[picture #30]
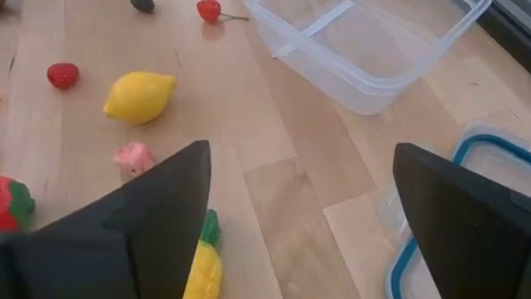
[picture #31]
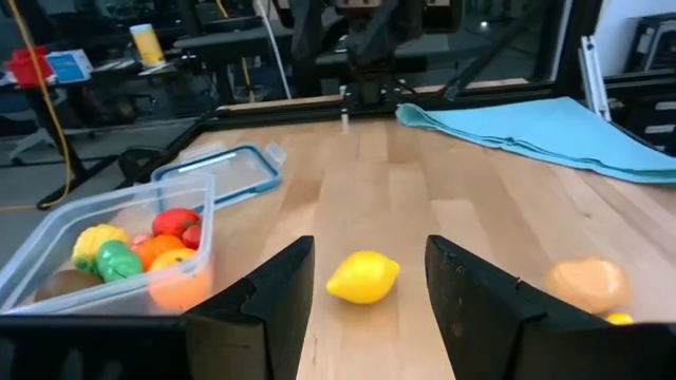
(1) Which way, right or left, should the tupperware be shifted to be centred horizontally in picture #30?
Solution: left
